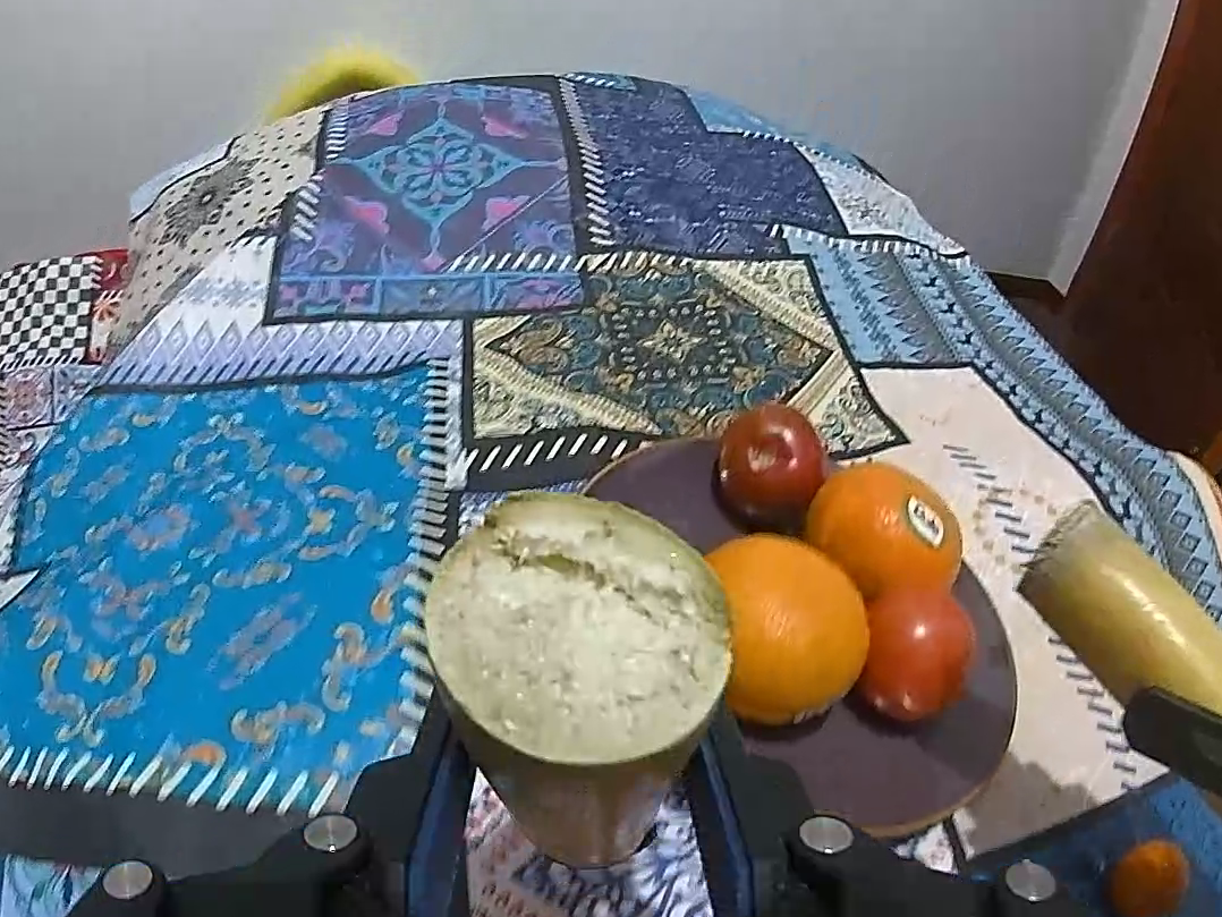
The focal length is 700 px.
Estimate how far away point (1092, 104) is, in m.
1.35
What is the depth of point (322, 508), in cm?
28.3
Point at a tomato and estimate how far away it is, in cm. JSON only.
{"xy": [916, 651], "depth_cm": 21.4}
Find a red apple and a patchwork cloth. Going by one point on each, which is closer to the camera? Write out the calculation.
Red apple: at (769, 464), depth ≈ 28.1 cm
Patchwork cloth: at (219, 566), depth ≈ 24.7 cm
Depths: 24.7 < 28.1
Closer to the camera: patchwork cloth
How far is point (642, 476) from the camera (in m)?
0.29
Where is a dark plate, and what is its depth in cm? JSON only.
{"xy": [956, 758], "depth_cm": 21.8}
